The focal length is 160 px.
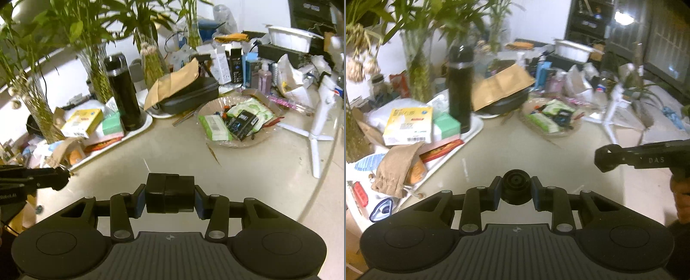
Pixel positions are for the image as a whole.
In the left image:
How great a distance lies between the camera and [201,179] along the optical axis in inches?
12.83

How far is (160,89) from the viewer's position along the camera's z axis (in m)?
0.460

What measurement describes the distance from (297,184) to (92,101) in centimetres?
65.0

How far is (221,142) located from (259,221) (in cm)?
32.4

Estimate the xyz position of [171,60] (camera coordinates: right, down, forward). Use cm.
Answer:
(0.5, -42.3, 68.0)

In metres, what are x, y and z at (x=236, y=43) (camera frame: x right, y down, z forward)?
(0.274, -0.439, 0.524)

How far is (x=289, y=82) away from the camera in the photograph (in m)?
0.398

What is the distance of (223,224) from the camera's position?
2.51 inches

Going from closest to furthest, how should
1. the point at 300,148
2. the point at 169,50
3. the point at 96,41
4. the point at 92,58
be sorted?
the point at 300,148 < the point at 96,41 < the point at 92,58 < the point at 169,50

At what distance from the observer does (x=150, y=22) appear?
476 mm

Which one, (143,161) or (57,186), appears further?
(143,161)

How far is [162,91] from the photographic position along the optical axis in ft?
1.492

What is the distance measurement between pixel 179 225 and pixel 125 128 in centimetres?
34.5

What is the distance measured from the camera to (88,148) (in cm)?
45.7

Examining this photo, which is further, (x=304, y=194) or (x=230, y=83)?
(x=230, y=83)

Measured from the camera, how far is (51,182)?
7.06 inches

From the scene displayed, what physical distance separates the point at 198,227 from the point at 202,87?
1.279ft
